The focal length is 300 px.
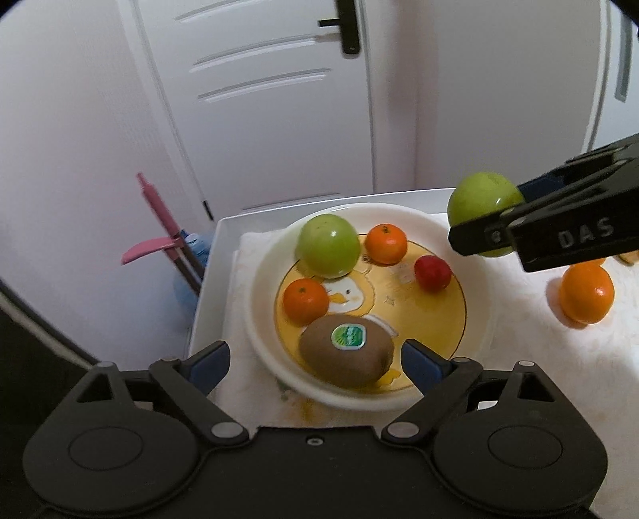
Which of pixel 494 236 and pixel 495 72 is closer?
pixel 494 236

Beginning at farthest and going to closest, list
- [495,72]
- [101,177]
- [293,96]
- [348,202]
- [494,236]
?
1. [293,96]
2. [101,177]
3. [495,72]
4. [348,202]
5. [494,236]

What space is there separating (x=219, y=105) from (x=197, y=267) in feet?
2.56

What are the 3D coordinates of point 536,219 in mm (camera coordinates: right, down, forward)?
(74, -19, 78)

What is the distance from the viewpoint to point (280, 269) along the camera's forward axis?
27.1cm

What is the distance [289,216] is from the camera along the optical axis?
0.30 metres

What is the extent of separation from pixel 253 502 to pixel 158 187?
3.781 ft

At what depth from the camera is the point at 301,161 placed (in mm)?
1161

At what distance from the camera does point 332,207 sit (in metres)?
0.29

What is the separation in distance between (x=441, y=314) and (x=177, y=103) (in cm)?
114.3

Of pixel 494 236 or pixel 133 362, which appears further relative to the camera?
pixel 133 362

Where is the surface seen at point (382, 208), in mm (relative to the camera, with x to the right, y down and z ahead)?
(66, -69, 286)

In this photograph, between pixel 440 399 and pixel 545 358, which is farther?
pixel 545 358

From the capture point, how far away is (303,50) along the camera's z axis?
0.81 meters

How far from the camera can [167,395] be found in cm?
7.4

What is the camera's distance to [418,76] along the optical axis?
88.6 centimetres

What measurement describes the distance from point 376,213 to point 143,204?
34.62 inches

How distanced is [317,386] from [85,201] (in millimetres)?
758

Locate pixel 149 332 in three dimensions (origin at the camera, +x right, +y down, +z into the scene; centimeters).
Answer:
(-51.6, 17.0, 82.1)

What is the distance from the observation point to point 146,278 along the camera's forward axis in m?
0.85

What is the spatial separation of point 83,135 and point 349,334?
839mm

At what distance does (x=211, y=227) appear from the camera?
53.11 inches

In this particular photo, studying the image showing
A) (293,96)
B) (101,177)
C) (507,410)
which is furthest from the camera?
(293,96)
